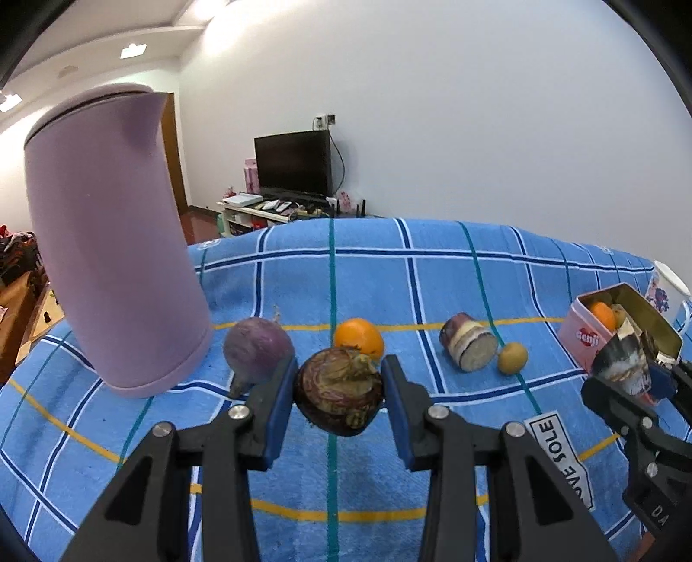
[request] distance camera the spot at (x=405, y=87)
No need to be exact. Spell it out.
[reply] one hundred seven centimetres
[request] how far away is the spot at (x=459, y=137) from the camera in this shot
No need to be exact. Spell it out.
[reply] one hundred four centimetres
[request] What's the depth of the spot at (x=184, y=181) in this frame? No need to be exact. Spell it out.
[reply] three hundred forty-one centimetres
